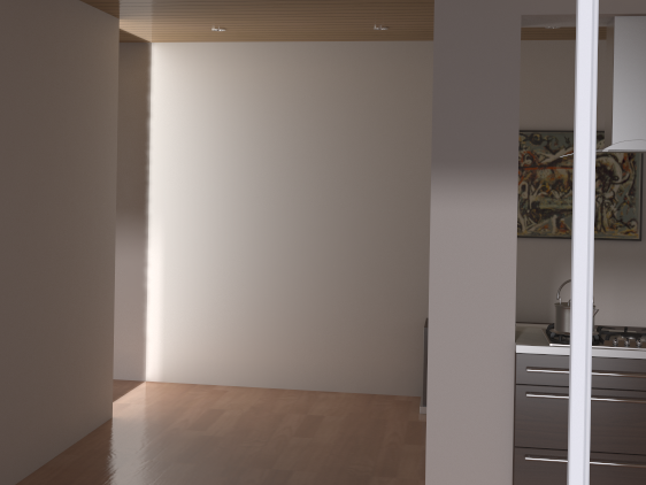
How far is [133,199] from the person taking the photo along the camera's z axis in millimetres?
8072

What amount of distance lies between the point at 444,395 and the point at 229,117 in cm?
371

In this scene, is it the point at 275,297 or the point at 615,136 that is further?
the point at 275,297

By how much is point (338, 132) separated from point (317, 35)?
799mm

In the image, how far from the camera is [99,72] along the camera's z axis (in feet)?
21.1

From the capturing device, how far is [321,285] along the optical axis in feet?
26.0

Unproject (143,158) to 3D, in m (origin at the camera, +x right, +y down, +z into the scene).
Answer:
(-1.43, -0.67, 8.04)

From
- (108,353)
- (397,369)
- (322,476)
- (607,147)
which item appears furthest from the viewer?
(397,369)

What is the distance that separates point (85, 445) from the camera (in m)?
6.22

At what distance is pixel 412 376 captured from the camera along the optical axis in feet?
25.8

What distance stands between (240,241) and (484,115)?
3537 millimetres

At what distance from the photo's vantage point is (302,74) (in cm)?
783

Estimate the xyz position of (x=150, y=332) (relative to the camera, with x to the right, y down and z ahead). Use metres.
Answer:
(-1.38, 0.72, 8.13)

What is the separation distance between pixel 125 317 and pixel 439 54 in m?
4.23

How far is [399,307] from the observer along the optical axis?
7850 mm

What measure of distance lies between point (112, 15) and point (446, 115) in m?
2.82

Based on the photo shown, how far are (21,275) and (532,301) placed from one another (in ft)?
12.9

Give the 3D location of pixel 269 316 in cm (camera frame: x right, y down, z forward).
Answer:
(-42, 58, 798)

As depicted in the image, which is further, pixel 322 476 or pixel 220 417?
pixel 220 417

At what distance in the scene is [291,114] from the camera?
7864 millimetres

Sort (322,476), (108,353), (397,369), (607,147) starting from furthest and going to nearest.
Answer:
1. (397,369)
2. (108,353)
3. (322,476)
4. (607,147)

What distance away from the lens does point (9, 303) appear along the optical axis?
5.24 meters

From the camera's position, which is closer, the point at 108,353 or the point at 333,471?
the point at 333,471
